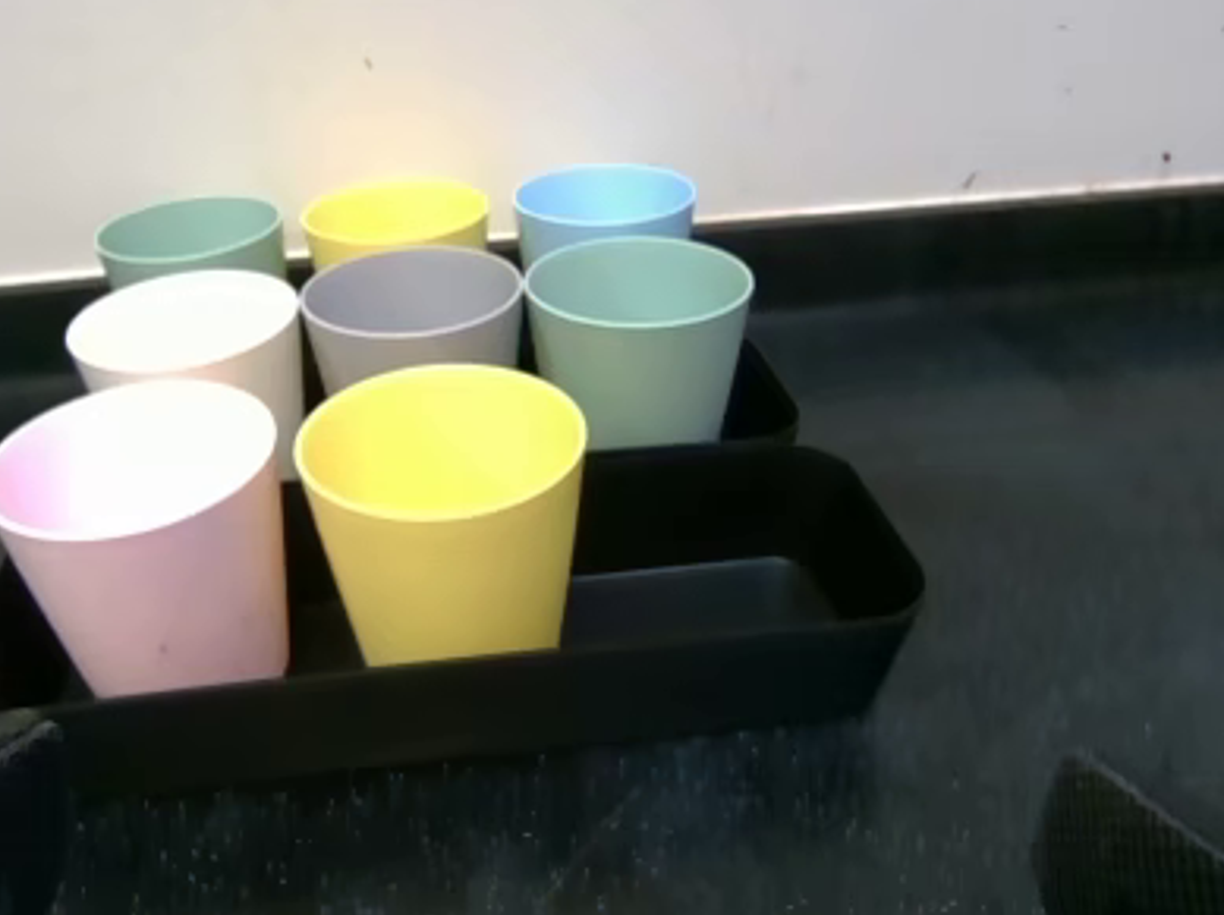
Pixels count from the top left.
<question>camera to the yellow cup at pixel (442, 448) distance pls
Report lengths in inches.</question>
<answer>11.7 in</answer>
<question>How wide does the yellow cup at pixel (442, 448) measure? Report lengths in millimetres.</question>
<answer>62 mm</answer>
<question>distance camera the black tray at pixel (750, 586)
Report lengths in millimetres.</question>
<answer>335 mm</answer>
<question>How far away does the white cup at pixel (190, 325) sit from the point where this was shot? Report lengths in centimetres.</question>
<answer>35.7 cm</answer>
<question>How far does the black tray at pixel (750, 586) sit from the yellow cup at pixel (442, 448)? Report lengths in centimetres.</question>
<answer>11.5 cm</answer>
